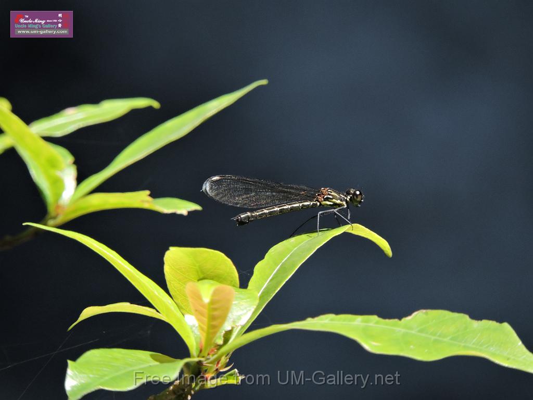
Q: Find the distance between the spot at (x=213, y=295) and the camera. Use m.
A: about 0.160 meters
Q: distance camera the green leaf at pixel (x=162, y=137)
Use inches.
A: about 6.3 inches
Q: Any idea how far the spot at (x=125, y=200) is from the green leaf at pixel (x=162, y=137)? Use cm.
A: about 1.7 centimeters
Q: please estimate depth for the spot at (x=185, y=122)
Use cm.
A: about 16.1 centimeters
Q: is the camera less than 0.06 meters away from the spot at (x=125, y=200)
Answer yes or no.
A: no
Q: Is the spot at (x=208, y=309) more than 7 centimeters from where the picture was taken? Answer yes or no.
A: yes
